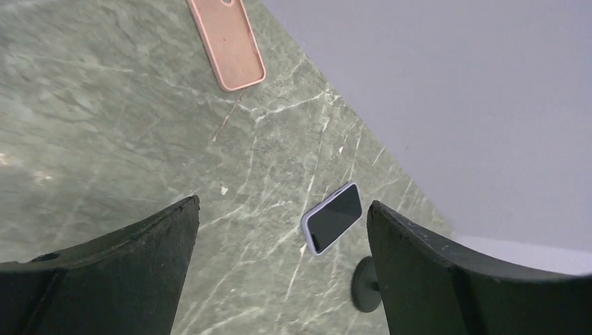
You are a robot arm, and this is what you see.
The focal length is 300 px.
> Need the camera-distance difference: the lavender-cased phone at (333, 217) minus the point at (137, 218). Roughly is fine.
About 204mm
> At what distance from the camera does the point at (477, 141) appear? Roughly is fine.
About 553mm
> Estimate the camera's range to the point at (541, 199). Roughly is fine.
About 635mm
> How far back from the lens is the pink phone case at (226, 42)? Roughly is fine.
About 401mm
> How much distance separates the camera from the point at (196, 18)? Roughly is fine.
About 372mm
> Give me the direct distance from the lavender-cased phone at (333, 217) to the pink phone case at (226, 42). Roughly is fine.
About 327mm
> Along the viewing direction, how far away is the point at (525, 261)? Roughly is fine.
About 820mm
